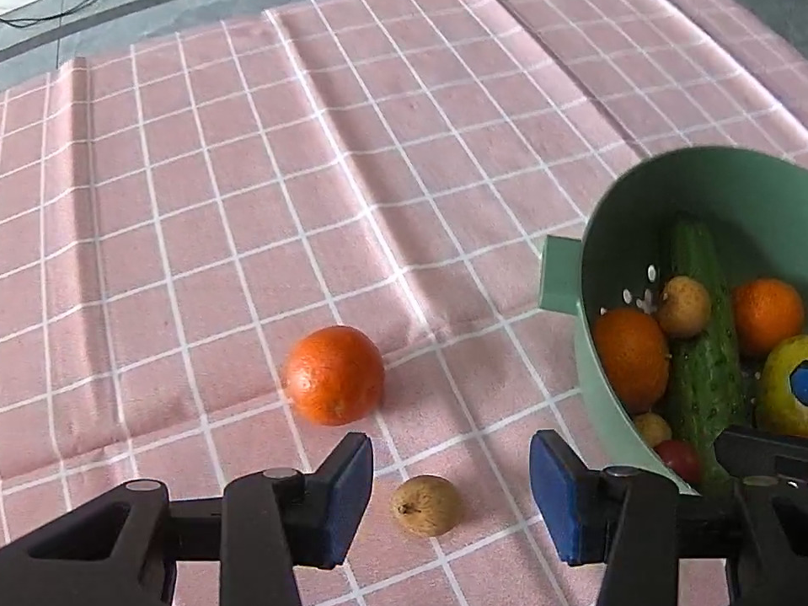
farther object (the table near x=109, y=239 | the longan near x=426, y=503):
the table
